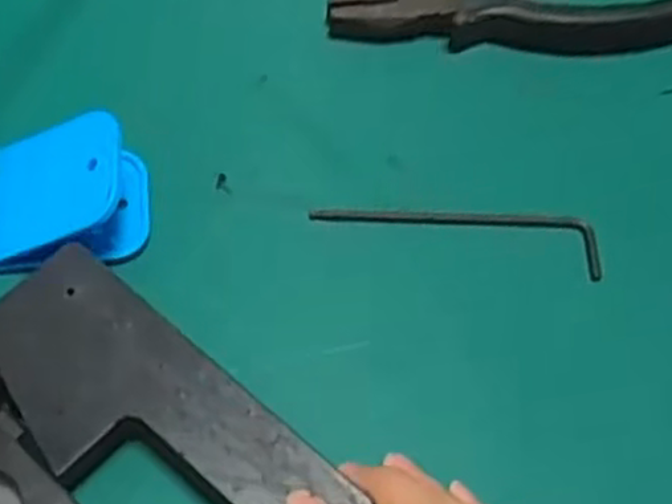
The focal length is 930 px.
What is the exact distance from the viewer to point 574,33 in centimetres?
38.3

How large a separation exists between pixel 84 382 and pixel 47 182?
79 millimetres

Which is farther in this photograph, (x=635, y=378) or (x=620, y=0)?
(x=635, y=378)

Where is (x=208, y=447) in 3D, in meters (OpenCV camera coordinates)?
(-0.039, 0.060, 0.277)

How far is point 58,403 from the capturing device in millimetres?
279

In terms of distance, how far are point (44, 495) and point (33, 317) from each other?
9.2cm

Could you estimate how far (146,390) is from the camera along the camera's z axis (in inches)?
11.17

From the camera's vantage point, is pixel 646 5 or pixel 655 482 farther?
pixel 655 482

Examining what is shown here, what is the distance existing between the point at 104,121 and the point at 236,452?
12.7 centimetres

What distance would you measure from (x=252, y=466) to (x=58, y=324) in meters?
0.079

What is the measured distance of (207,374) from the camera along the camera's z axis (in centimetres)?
28.7

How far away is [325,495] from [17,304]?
0.116 meters

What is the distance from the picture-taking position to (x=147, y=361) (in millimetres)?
289

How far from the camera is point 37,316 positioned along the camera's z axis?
29.3cm

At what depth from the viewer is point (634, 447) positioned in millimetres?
454

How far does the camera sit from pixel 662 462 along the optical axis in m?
0.442

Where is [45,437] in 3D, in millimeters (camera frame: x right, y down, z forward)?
(-89, 56, 274)

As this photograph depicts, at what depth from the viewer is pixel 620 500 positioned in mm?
456

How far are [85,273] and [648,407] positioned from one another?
0.923ft

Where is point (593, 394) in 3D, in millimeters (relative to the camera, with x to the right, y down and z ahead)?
(128, 72, 471)
